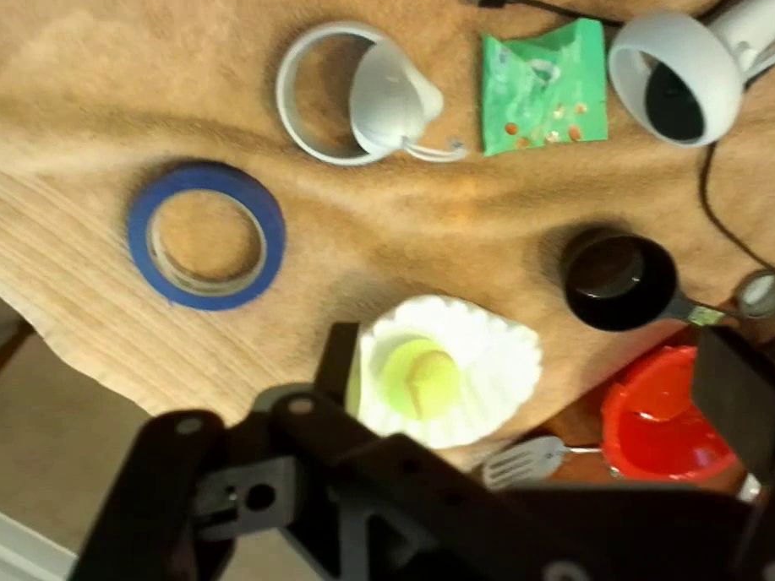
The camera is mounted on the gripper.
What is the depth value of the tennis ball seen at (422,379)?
48cm
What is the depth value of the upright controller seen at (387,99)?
33cm
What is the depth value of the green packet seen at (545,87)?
42cm
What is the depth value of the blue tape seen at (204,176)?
42cm
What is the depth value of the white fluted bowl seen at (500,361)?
50cm
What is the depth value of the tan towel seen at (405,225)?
47cm
